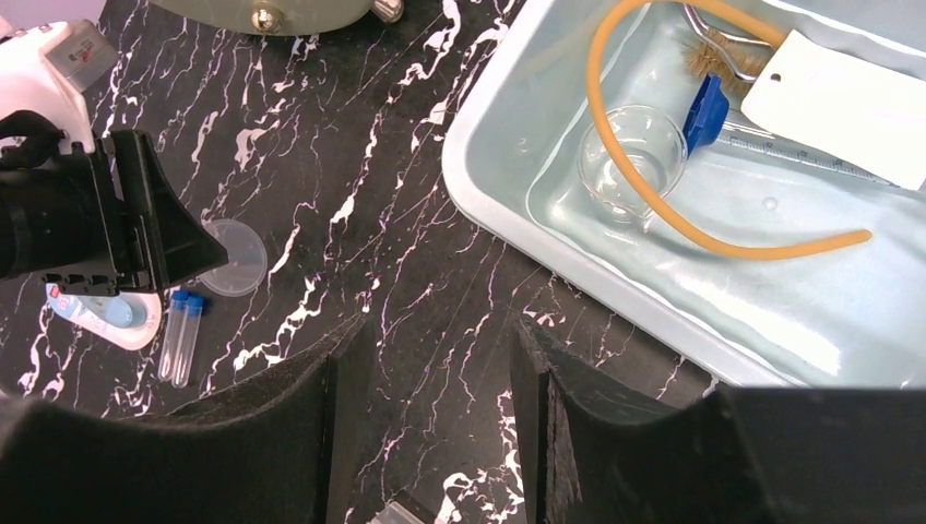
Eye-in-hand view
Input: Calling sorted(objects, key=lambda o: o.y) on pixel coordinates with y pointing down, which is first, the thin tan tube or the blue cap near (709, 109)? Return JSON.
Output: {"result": "the blue cap"}
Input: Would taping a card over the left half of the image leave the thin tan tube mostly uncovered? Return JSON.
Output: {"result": "yes"}
